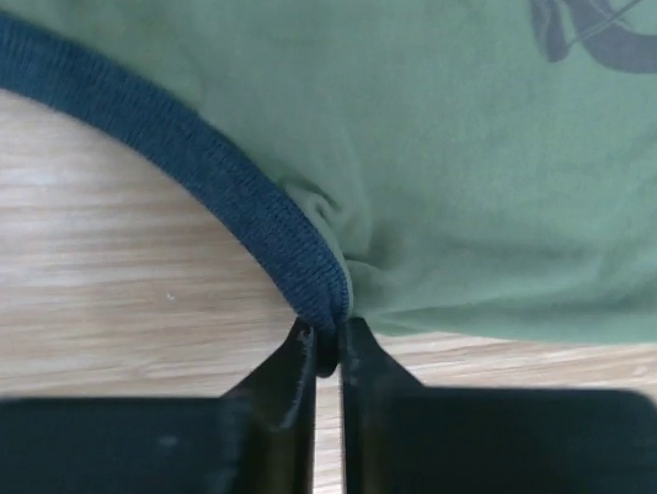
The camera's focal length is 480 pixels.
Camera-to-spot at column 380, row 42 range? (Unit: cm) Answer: approximately 13.1 cm
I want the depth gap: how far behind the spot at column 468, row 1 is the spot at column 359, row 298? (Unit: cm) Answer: approximately 2.3 cm
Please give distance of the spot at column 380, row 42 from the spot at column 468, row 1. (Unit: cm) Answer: approximately 2.6 cm
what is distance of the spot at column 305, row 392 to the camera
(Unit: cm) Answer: approximately 8.3 cm
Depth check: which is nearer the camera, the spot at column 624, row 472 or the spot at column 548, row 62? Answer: the spot at column 624, row 472
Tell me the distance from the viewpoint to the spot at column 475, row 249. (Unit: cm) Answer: approximately 15.7 cm
